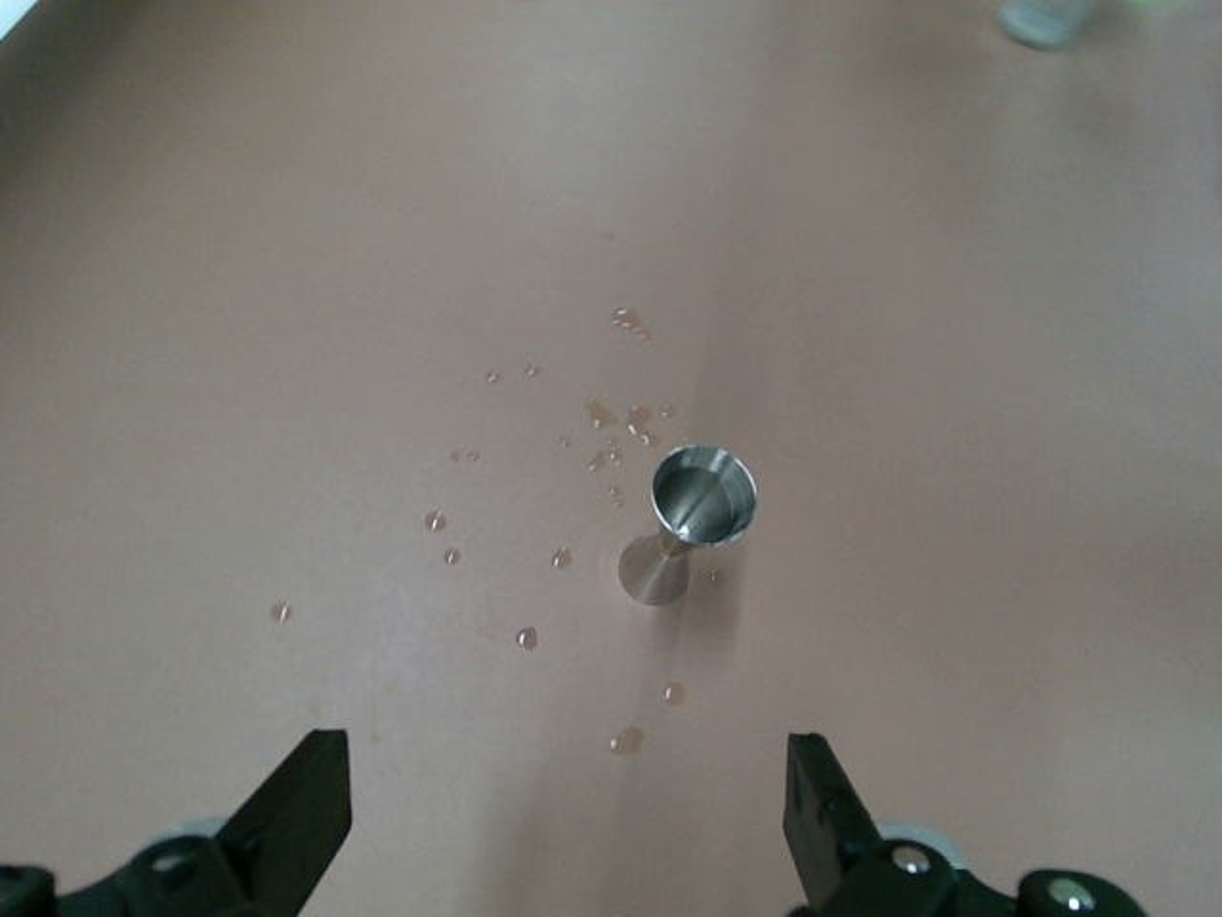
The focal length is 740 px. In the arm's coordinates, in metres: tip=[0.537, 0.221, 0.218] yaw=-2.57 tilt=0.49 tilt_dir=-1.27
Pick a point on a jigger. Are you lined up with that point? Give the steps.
Jigger: at (690, 514)
Where the gripper would land: (539, 756)
Error right in the picture ≈ 0.065 m
Error up in the picture ≈ 0.102 m
Picture right, in the arm's axes = (cos(yaw), sin(yaw)) = (cos(-2.57), sin(-2.57)) = (-0.841, -0.541)
Picture up, in the arm's axes = (-sin(yaw), cos(yaw)) = (0.541, -0.841)
Move = error right * picture right + error up * picture up = 0.065 * (-0.841, -0.541) + 0.102 * (0.541, -0.841) = (0.001, -0.121) m
Target = tip + move = (0.537, 0.221) + (0.001, -0.121) = (0.538, 0.100) m
Distance to move = sqrt(0.001^2 + (-0.121)^2) = 0.121 m
Lined up (within 0.02 m)? 0.121 >= 0.02, so no
